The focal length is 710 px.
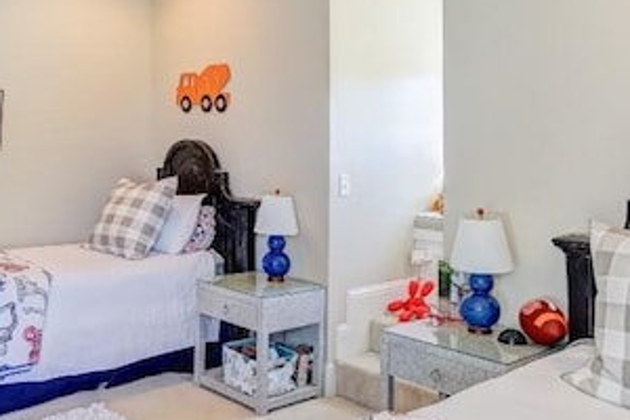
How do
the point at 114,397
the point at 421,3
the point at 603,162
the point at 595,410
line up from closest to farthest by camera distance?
1. the point at 595,410
2. the point at 603,162
3. the point at 114,397
4. the point at 421,3

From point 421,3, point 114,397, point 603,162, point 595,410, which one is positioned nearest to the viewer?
point 595,410

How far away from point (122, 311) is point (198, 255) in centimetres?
65

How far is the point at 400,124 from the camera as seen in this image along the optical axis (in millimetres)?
4469

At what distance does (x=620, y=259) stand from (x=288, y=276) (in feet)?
7.12

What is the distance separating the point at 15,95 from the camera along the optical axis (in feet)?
14.4

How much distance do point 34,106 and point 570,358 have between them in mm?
3512

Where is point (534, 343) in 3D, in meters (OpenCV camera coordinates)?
(0.83, 0.51, 3.03)

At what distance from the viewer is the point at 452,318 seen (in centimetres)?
353

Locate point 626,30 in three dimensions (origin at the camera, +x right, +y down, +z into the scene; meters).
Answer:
(1.16, -0.69, 2.92)

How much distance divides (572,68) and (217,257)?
2305mm

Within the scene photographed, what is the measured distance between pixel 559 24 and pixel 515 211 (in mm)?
802

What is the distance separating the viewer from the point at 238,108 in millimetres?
4508

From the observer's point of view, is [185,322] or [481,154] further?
[185,322]

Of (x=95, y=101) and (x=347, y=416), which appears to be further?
(x=95, y=101)

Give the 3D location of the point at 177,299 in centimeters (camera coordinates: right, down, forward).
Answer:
(-82, 52, 413)

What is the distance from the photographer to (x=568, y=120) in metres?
3.10

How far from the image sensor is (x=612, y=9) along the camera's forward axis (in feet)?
9.65

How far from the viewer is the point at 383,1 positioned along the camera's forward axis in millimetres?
4267

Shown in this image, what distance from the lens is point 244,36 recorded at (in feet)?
14.6

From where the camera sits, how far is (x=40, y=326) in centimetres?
351

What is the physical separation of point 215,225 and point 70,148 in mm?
1199

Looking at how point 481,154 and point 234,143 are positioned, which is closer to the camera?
point 481,154
